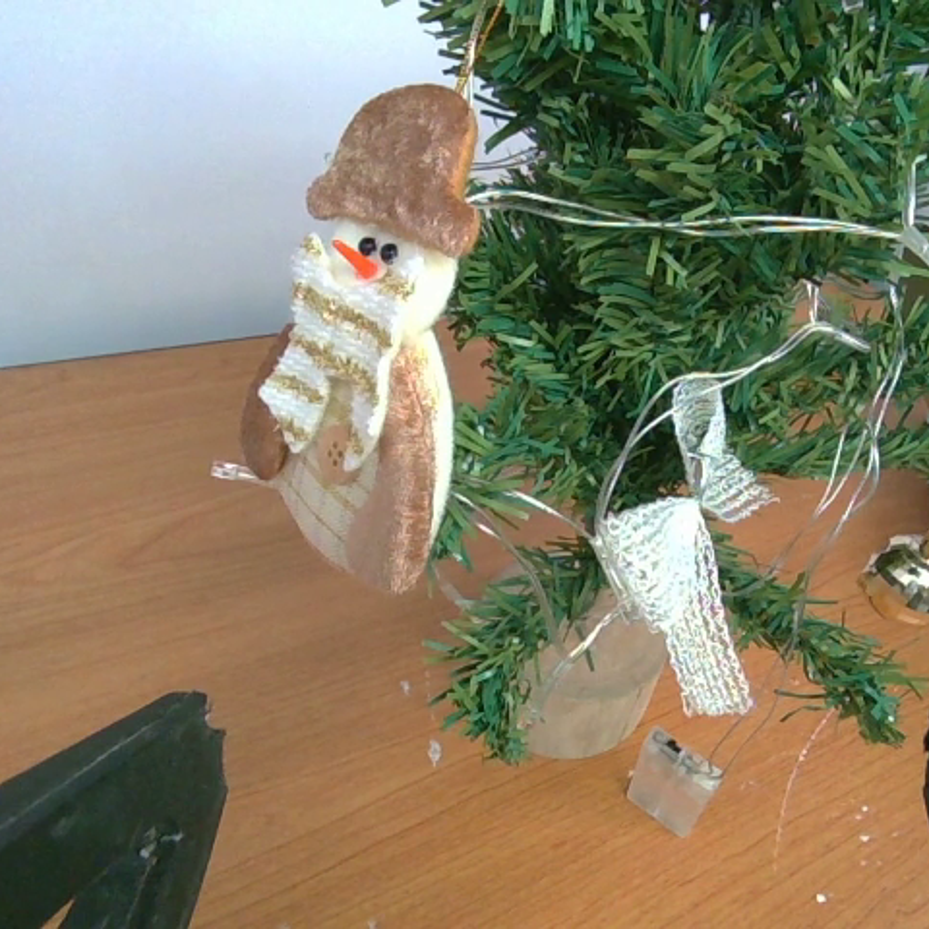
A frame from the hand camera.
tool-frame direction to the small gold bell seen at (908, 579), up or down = down
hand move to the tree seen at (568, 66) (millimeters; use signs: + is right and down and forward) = [-2, -84, 149]
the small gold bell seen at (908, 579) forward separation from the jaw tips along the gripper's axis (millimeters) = 185
